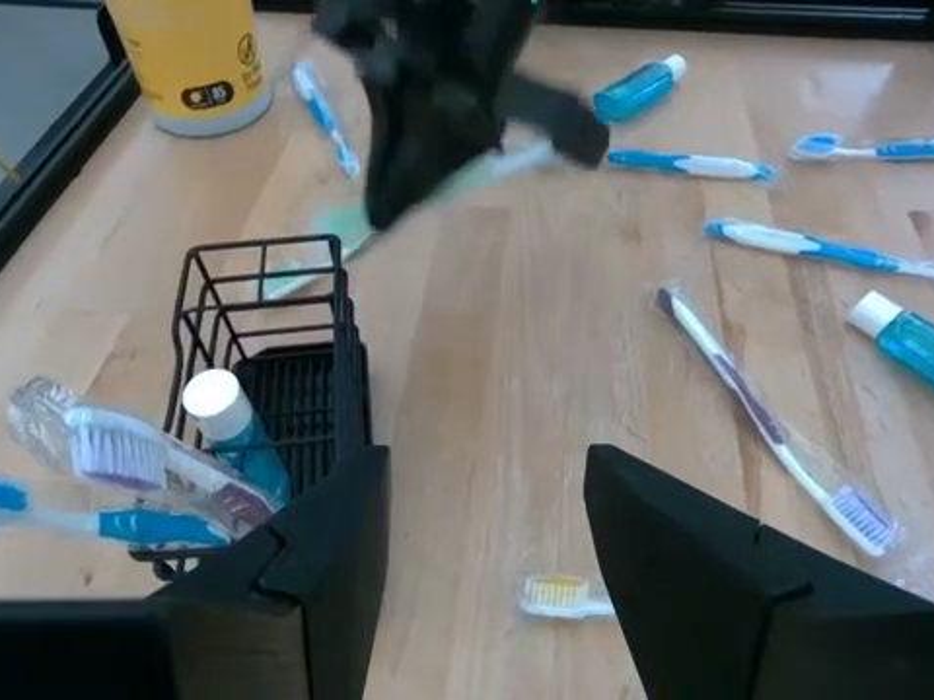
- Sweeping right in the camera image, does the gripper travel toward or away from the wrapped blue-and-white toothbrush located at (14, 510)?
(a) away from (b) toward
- a
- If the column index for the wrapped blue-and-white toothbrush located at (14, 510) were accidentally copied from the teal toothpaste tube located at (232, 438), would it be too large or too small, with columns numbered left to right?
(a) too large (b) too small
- a
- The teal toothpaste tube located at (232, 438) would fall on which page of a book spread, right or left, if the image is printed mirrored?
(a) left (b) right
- b
